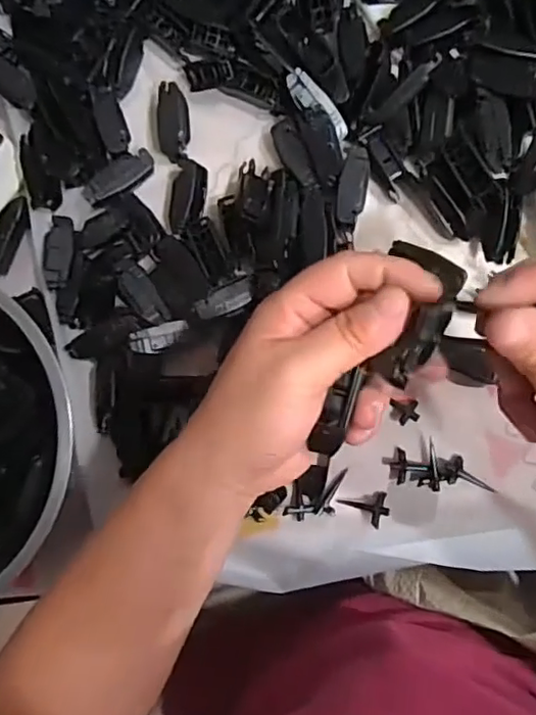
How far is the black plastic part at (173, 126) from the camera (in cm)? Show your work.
Opposite edges: (173, 81), (173, 162)
Real size ≈ 5.4 cm
Size in the image = 162 - 81 = 81 px
Focal length ≈ 600 px
Depth = focal length · real size / size in the image = 600 · 5.4 / 81 = 40.0 cm
